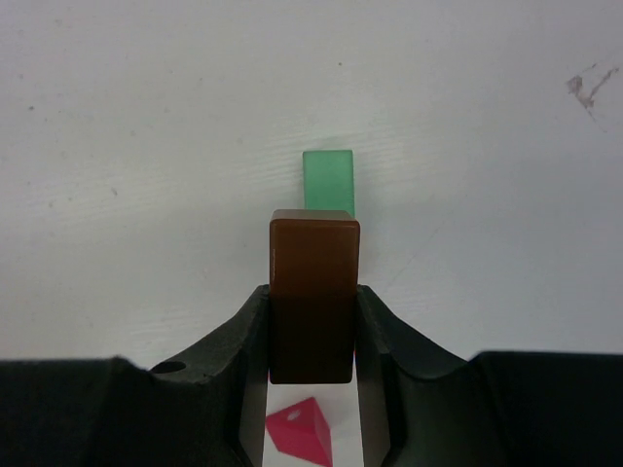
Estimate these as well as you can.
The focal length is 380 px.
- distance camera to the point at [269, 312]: 12.8 centimetres
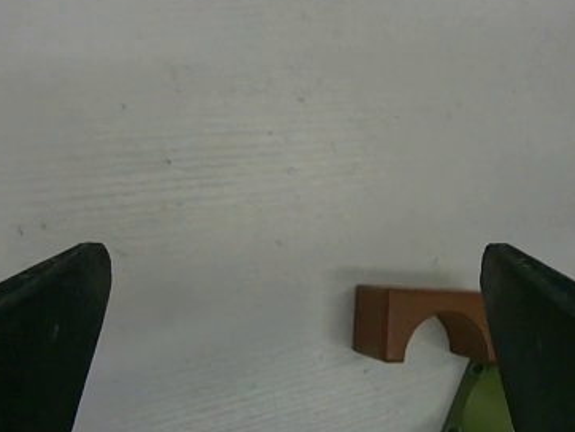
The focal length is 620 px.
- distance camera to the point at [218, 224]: 25.8 centimetres
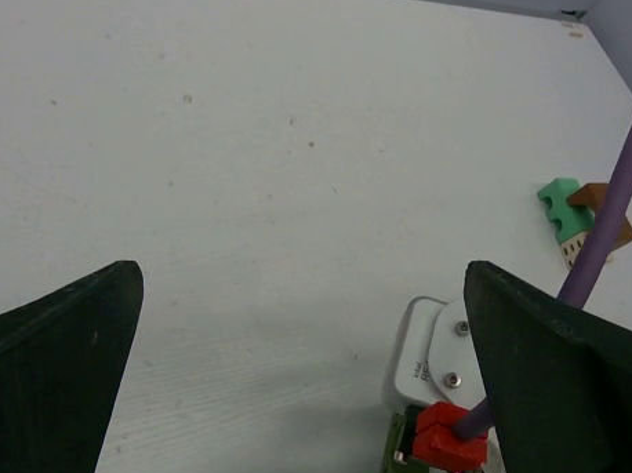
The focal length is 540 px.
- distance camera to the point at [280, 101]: 47.2 centimetres
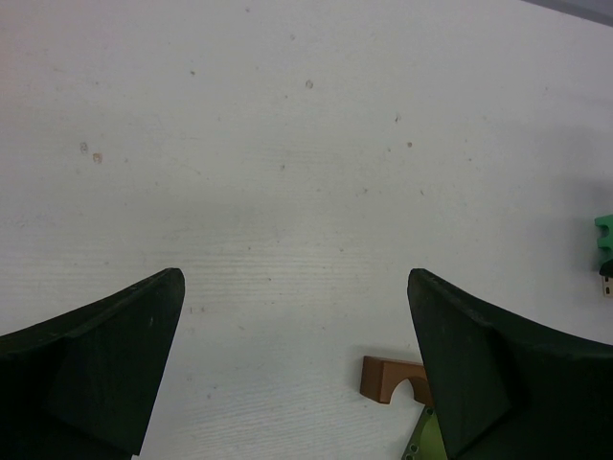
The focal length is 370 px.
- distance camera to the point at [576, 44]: 47.6 centimetres
